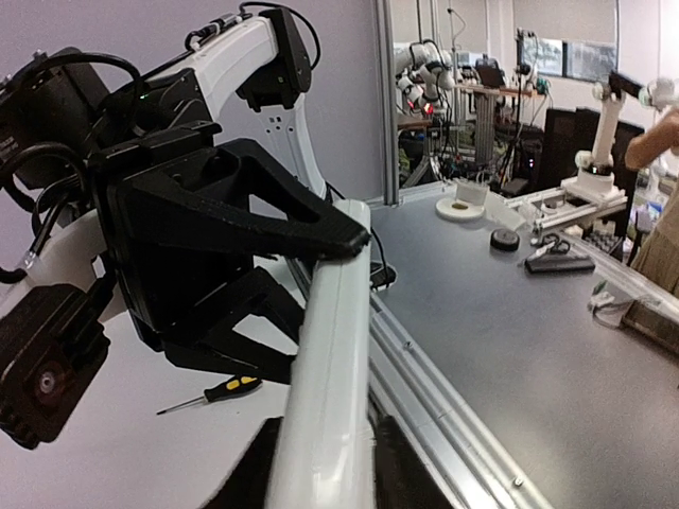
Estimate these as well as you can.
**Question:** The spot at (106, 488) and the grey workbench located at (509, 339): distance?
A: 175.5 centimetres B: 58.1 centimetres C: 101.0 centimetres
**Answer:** B

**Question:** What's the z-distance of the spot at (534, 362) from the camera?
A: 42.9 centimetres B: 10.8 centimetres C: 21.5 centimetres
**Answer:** A

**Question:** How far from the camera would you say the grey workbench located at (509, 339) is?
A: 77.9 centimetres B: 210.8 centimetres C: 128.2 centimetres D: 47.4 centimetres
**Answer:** D

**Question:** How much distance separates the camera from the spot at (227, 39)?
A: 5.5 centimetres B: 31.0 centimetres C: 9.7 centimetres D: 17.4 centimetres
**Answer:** B

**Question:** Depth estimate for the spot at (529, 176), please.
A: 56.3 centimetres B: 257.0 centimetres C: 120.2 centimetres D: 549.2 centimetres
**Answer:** B

